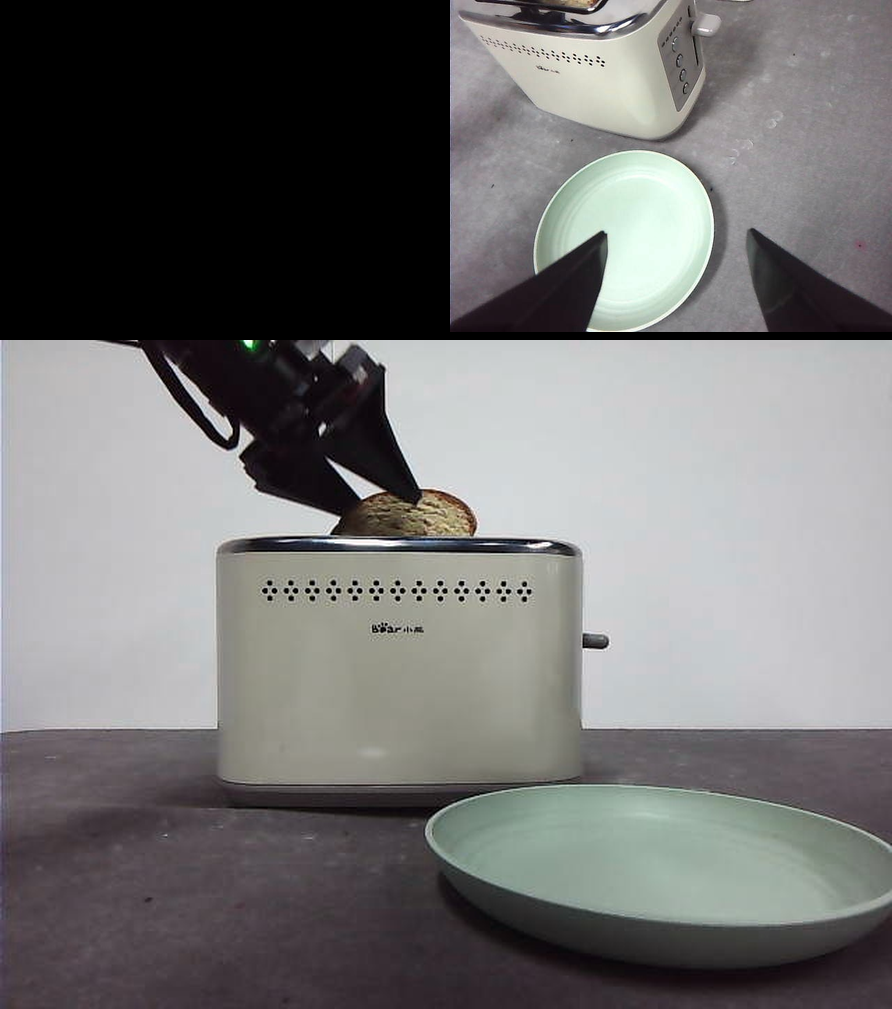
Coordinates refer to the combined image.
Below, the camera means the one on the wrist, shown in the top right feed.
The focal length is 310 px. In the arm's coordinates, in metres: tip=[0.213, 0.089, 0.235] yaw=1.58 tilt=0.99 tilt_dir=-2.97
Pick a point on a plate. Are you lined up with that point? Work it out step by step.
Plate: pixel (630, 229)
Going straight down, the gripper lands at: (727, 323)
Gap right in the picture ~ -0.102 m
Gap up in the picture ~ 0.098 m
Picture right, in the arm's axes = (cos(yaw), sin(yaw)) = (cos(1.58), sin(1.58)) = (-0.009, 1.000)
Picture up, in the arm's axes = (-sin(yaw), cos(yaw)) = (-1.000, -0.009)
Move = gap right * picture right + gap up * picture up = -0.102 * (-0.009, 1.000) + 0.098 * (-1.000, -0.009) = (-0.097, -0.103) m
New position = tip + move = (0.213, 0.089) + (-0.097, -0.103) = (0.116, -0.014) m
Length of the move = sqrt((-0.097)**2 + (-0.103)**2) = 0.141 m
Lined up (within 0.02 m)? 0.141 >= 0.02, so no
